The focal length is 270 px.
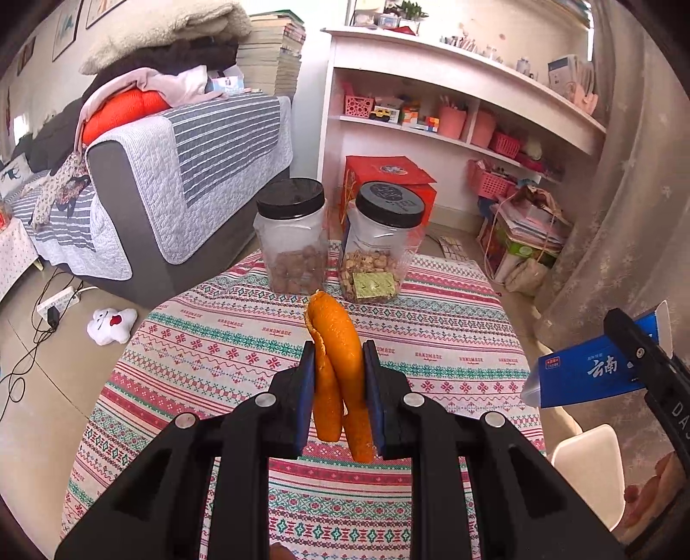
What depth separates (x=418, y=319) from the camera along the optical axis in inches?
15.77

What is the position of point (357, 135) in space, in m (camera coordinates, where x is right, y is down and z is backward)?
(0.077, -0.650, -1.020)

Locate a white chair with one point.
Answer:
[591,469]

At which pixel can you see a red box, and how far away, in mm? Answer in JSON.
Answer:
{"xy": [366, 169], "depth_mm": 864}

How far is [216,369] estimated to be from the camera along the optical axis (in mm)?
301

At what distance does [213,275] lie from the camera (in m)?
0.681

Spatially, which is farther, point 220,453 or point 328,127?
point 328,127

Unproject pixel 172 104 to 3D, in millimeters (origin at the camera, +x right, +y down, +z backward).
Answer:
(-407, -438, -436)

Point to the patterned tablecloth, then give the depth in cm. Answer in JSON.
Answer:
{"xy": [207, 336], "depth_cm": 33.7}

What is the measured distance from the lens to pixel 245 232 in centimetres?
82.2

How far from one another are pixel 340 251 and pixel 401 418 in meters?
0.366

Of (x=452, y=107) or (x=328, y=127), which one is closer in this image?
(x=328, y=127)

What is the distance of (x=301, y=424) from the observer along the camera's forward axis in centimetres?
7.0

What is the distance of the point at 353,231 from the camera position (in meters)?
0.347

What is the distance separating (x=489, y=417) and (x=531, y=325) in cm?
97.3

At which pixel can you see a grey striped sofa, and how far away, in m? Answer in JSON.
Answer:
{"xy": [172, 181], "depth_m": 0.421}

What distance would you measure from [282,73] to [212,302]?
2.738 feet

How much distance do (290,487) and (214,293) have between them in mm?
326

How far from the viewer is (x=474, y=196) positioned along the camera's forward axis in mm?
1111

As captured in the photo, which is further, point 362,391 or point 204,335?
point 204,335

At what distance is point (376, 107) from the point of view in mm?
815
